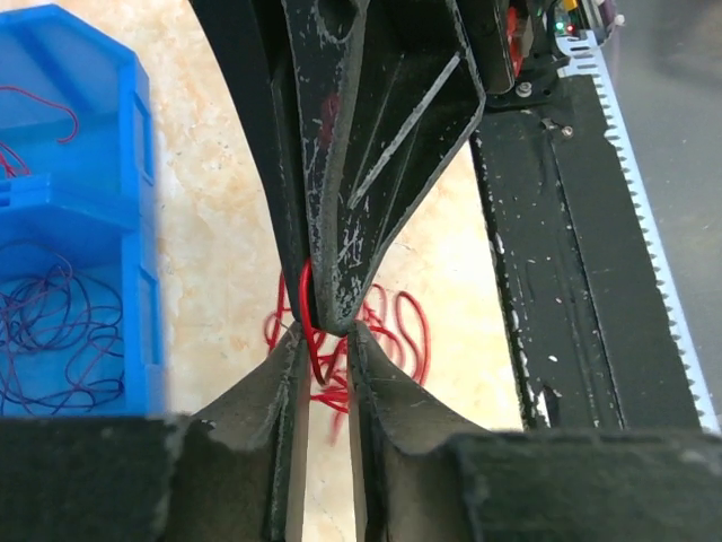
3D distance between point (499, 90) and point (210, 41) - 8.1 centimetres
range to point (529, 227) - 41.2 centimetres
point (408, 55) observed depth - 12.7 centimetres
d(point (529, 227), point (408, 55)) - 31.2 centimetres
viewer distance to point (499, 90) - 14.2 centimetres
point (126, 25) z distance from camera - 47.4 centimetres
